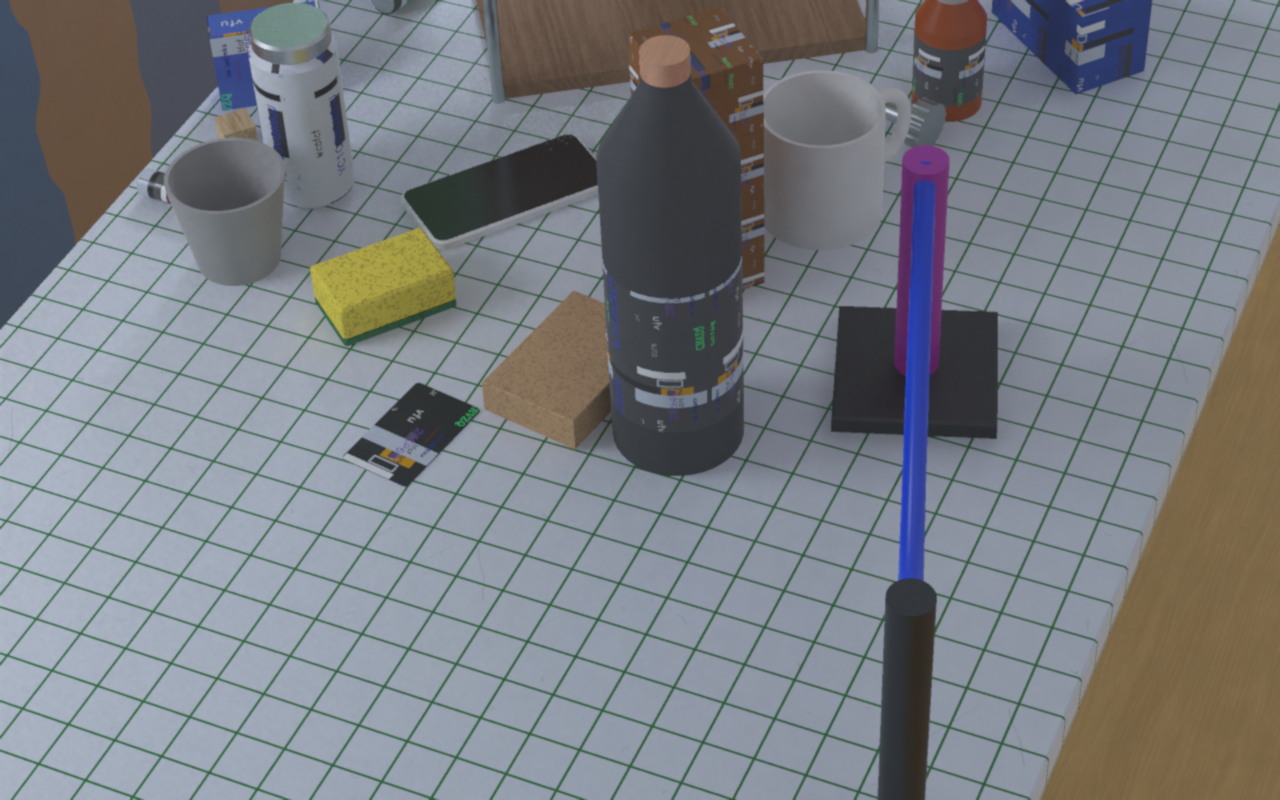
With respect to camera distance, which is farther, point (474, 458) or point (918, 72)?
point (918, 72)

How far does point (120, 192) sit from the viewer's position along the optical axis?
8.452 ft

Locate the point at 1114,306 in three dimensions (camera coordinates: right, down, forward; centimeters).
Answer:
(33.0, -6.5, 188.1)

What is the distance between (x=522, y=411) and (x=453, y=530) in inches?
4.09

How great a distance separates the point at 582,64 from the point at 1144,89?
429mm

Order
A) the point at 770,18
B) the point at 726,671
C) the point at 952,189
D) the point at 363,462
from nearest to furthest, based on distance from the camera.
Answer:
the point at 726,671 < the point at 363,462 < the point at 952,189 < the point at 770,18

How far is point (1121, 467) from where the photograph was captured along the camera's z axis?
176.7cm

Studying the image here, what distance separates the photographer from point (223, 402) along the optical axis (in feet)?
6.05

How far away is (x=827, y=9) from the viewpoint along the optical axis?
6.976ft

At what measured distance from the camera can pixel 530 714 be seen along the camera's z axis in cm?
163.4

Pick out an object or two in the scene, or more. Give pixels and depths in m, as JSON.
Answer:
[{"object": "sponge", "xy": [383, 286], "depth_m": 1.872}, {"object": "jar", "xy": [302, 102], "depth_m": 1.916}]

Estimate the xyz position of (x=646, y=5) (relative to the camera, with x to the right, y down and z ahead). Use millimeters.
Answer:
(5, -312, 2139)

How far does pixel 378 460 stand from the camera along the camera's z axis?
1.79 m

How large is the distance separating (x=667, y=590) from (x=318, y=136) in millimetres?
462

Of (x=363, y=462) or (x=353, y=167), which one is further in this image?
(x=353, y=167)

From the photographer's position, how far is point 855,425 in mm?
1792

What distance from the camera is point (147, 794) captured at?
160.0 centimetres

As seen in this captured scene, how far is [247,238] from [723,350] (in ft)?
1.25
